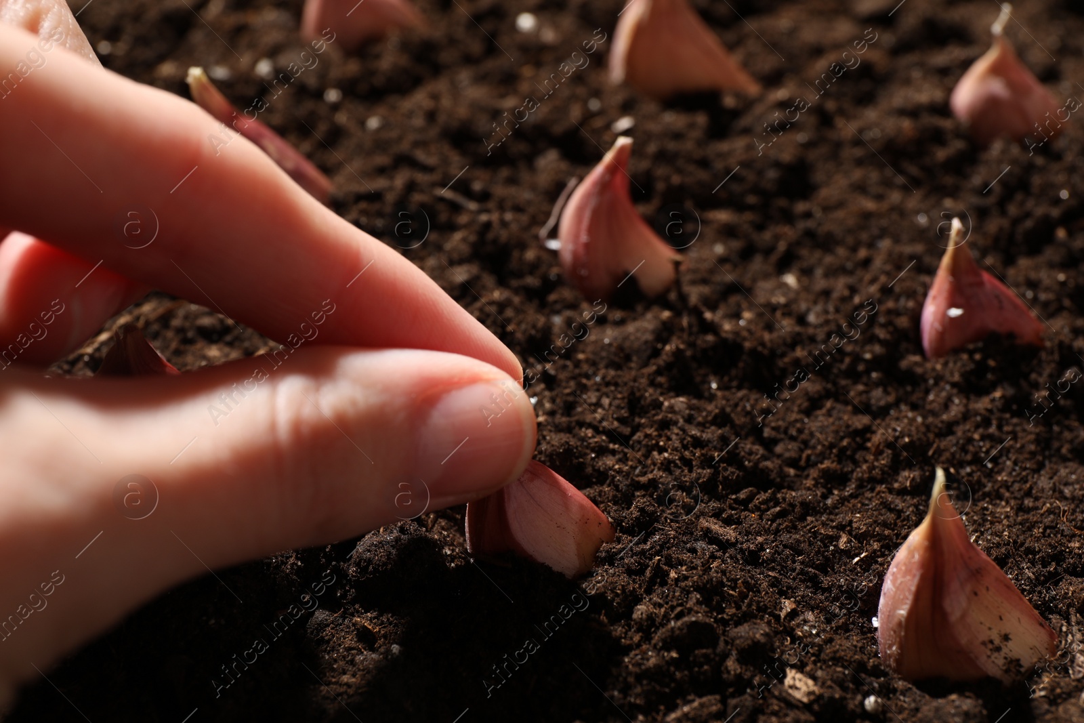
Q1. For my lab report, what is the width of the garlic clove @ 955,606? Use mm. Roughly is fine.
A1. 19 millimetres

Q2. the depth at the garlic clove @ 955,606? Use mm. Roughly is fine.
A2. 121 millimetres

